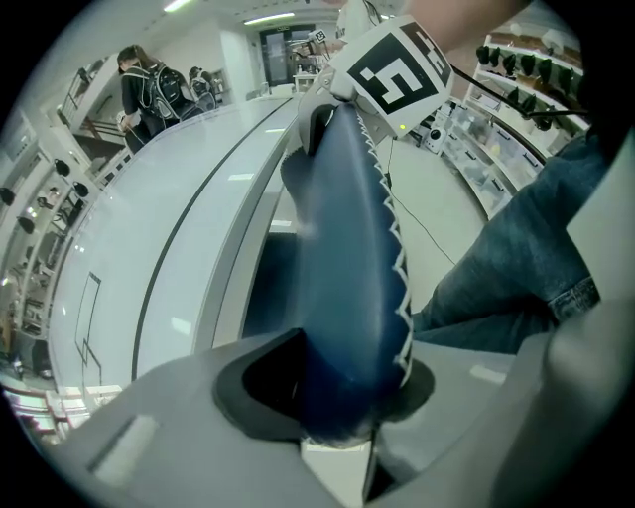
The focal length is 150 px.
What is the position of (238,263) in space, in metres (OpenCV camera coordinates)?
(-0.177, 0.019, 0.304)

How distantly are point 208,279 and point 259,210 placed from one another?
0.331 meters

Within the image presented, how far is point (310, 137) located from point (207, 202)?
0.160 meters

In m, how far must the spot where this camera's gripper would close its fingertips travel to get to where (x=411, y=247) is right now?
1.098

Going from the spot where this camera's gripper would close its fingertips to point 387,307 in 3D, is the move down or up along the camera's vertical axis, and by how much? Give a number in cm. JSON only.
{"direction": "up", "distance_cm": 3.0}

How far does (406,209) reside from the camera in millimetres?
1150

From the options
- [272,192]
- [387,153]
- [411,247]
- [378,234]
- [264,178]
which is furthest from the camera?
[387,153]

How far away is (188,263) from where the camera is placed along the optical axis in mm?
82

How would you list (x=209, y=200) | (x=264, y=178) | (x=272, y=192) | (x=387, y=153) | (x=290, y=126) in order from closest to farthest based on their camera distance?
(x=209, y=200) → (x=264, y=178) → (x=290, y=126) → (x=272, y=192) → (x=387, y=153)

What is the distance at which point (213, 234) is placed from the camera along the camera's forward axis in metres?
0.093

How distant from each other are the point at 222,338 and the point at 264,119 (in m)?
0.400

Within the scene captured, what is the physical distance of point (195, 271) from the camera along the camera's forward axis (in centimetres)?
8.1

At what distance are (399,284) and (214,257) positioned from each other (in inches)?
4.30

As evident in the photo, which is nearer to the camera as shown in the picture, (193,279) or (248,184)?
(193,279)

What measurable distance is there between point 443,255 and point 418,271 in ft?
0.978

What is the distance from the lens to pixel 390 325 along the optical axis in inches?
2.35

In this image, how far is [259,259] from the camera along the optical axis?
31.5 centimetres

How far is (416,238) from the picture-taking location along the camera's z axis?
3.351 feet

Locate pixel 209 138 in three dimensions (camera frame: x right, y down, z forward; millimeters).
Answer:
(-177, -188, 173)

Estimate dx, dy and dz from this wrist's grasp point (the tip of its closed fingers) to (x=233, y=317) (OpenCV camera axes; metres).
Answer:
(-0.175, 0.069, 0.145)

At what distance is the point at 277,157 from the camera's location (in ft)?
0.502

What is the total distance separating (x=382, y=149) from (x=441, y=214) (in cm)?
118.0

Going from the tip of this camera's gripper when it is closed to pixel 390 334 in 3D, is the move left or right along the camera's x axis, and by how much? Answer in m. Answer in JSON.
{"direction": "right", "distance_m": 0.024}

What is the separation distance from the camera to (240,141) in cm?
15.4

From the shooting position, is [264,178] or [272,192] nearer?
[264,178]

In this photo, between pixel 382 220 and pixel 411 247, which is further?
pixel 411 247

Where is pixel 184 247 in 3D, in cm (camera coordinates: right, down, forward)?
(-9.7, -0.5, 8.6)
